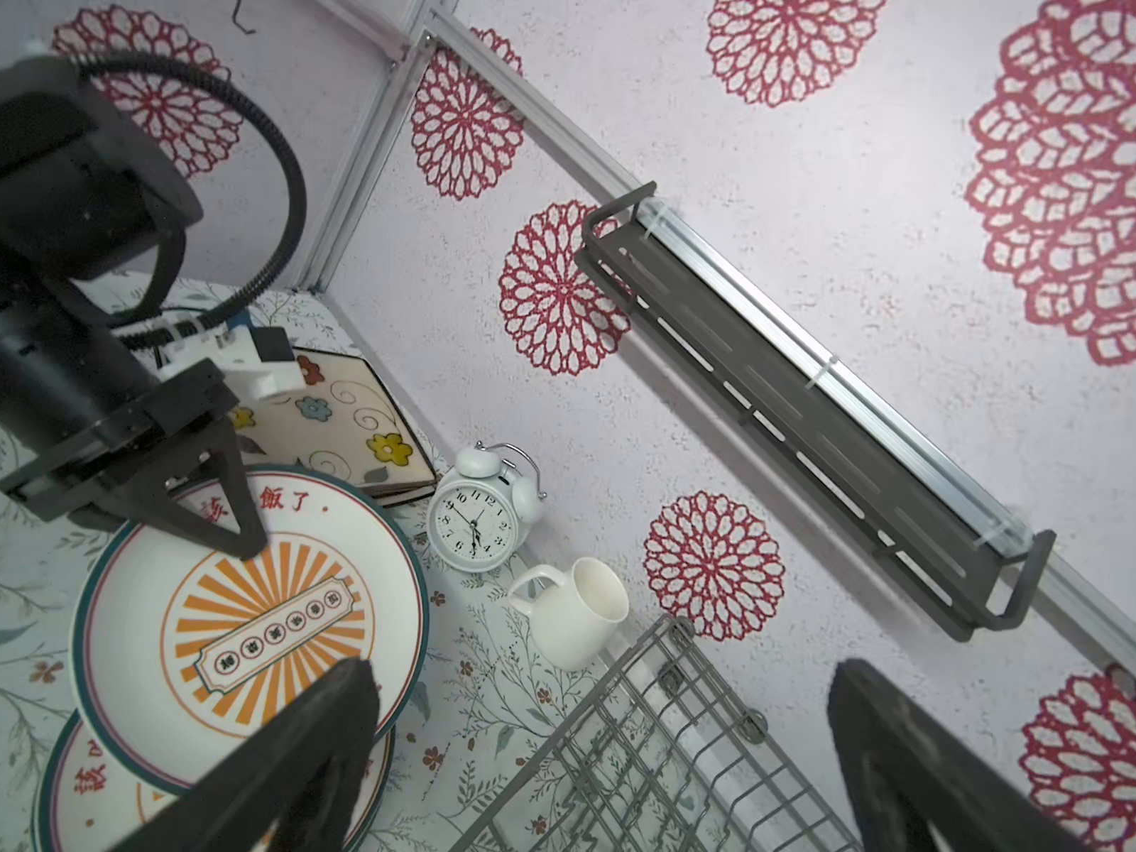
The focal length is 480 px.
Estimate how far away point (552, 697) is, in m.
0.510
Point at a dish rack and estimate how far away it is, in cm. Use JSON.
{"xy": [659, 767], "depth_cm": 51.7}
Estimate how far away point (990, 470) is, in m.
0.447
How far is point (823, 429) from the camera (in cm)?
45.3
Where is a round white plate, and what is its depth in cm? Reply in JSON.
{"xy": [205, 637], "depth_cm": 25.9}
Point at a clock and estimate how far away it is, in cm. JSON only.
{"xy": [484, 512], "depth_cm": 52.0}
